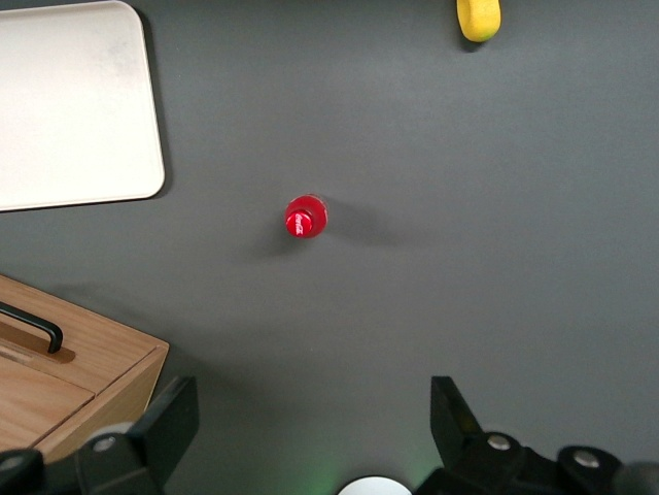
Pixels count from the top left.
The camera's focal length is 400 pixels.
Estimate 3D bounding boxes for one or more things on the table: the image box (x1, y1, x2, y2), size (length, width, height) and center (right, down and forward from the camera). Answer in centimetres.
- red bottle: [284, 194, 327, 238]; [4.3, 4.2, 18.4]; [-2.5, -4.5, 50.2] cm

